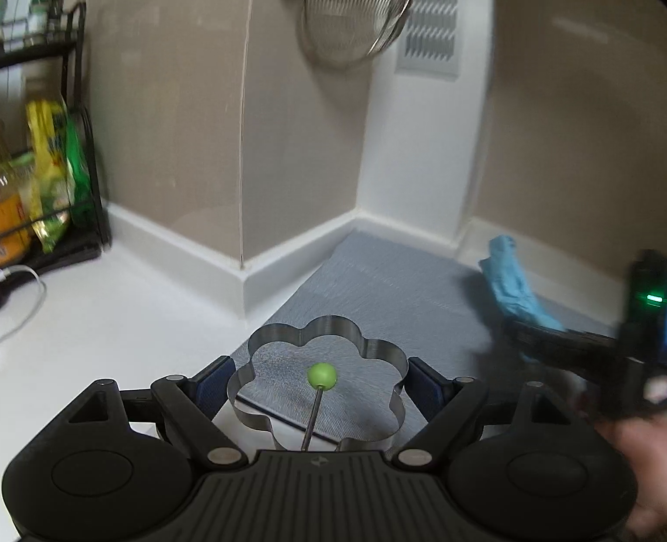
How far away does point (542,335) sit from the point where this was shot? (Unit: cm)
It's roughly 19.2 centimeters from the lens.

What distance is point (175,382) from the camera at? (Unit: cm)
Close to 10.0 centimeters.

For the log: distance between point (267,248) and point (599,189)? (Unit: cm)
51.0 centimeters

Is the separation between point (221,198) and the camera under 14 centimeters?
No.

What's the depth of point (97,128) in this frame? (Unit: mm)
Approximately 362 millimeters.

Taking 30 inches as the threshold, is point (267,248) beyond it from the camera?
No.

